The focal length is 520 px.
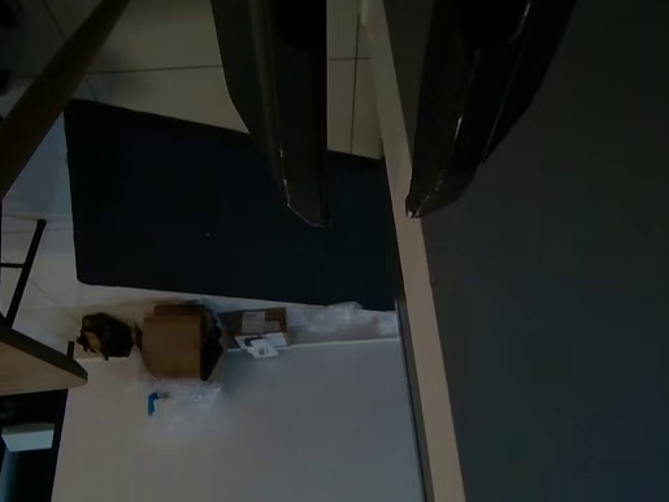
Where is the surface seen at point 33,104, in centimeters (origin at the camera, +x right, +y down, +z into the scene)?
(-38.5, -18.6, 66.7)

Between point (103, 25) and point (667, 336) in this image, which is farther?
point (103, 25)

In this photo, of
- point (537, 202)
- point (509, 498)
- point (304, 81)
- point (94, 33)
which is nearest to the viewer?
point (304, 81)

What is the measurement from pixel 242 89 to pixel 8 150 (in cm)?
66.1

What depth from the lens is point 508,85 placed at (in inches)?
2.86

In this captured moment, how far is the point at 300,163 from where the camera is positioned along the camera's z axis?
0.081 metres

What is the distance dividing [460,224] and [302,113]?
1.384 feet

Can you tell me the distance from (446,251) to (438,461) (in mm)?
177

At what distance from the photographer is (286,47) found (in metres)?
0.065

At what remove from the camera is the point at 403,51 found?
58.4cm

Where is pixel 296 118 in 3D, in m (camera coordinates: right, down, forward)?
(-0.005, -0.018, 0.074)

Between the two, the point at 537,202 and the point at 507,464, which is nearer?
the point at 507,464

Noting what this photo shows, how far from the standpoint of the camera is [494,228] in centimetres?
47.5

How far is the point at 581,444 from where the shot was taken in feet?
1.246

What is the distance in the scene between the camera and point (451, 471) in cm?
38.4

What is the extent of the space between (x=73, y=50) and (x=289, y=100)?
820 mm

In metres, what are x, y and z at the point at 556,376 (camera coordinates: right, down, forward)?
(0.174, 0.098, 0.406)

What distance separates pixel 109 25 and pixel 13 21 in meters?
0.226

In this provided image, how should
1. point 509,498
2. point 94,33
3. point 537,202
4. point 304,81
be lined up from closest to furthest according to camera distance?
point 304,81 < point 509,498 < point 537,202 < point 94,33

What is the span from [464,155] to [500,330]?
14.57 inches

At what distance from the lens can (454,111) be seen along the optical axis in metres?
0.077

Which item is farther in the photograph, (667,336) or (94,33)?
(94,33)

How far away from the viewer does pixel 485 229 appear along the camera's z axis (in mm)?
475
